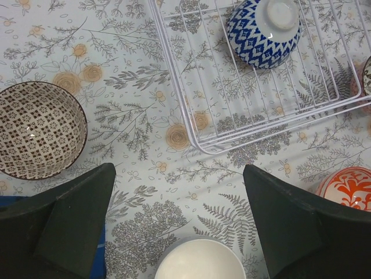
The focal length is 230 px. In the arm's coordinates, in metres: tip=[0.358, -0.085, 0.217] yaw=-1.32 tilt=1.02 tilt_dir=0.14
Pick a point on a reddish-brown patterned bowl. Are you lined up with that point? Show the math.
Reddish-brown patterned bowl: at (38, 136)
Going straight down, the gripper lands at: (157, 170)
Gap right in the picture ≈ -0.165 m
Gap up in the picture ≈ 0.044 m
Picture right, in the arm's axes = (cos(yaw), sin(yaw)) = (cos(-1.32), sin(-1.32)) = (0.248, -0.969)
Picture up, in the arm's axes = (-sin(yaw), cos(yaw)) = (0.969, 0.248)
Move = gap right × picture right + gap up × picture up = -0.165 × (0.248, -0.969) + 0.044 × (0.969, 0.248) = (0.002, 0.171) m
New position = tip + move = (0.358, -0.085) + (0.002, 0.171) = (0.360, 0.086) m
Distance to move = √(0.002² + 0.171²) = 0.171 m
Lined up (within 0.02 m)? 0.171 ≥ 0.02, so no
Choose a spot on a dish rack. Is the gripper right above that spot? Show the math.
Dish rack: at (272, 99)
Going straight down, the gripper lands at: (157, 170)
Gap right in the picture ≈ 0.191 m
Gap up in the picture ≈ 0.119 m
Picture right, in the arm's axes = (cos(yaw), sin(yaw)) = (cos(-1.32), sin(-1.32)) = (0.248, -0.969)
Picture up, in the arm's axes = (-sin(yaw), cos(yaw)) = (0.969, 0.248)
Move = gap right × picture right + gap up × picture up = 0.191 × (0.248, -0.969) + 0.119 × (0.969, 0.248) = (0.163, -0.156) m
New position = tip + move = (0.358, -0.085) + (0.163, -0.156) = (0.521, -0.241) m
Distance to move = √(0.163² + (-0.156)²) = 0.226 m
Lined up (within 0.02 m)? 0.226 ≥ 0.02, so no
